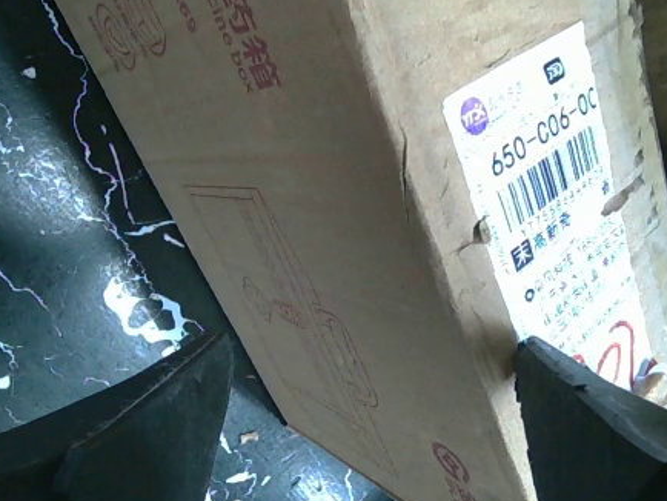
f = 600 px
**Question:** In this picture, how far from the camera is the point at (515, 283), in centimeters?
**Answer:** 14.0 centimeters

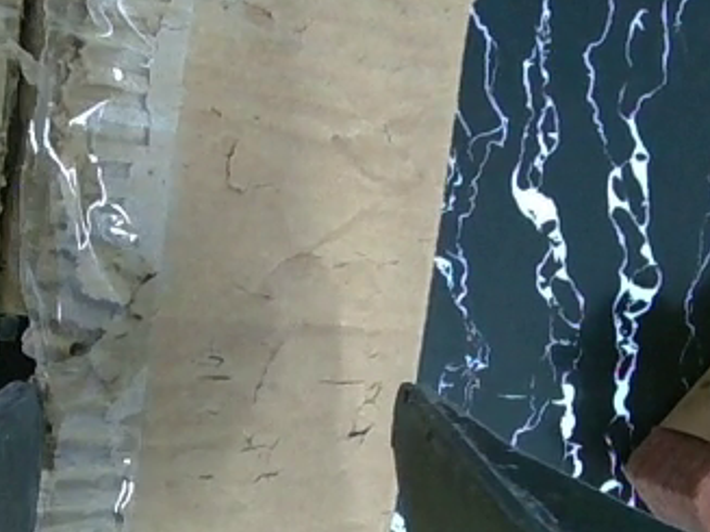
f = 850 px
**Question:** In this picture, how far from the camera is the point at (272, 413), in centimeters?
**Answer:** 17.6 centimeters

